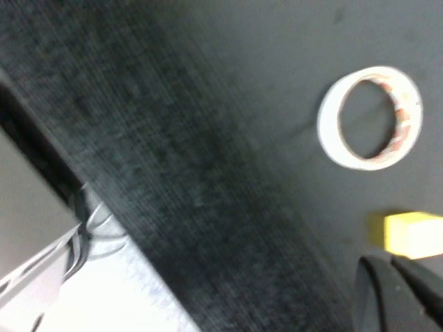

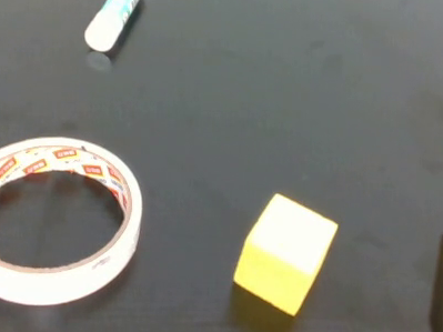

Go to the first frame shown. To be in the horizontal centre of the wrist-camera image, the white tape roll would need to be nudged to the left.
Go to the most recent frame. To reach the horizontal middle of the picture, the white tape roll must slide right.
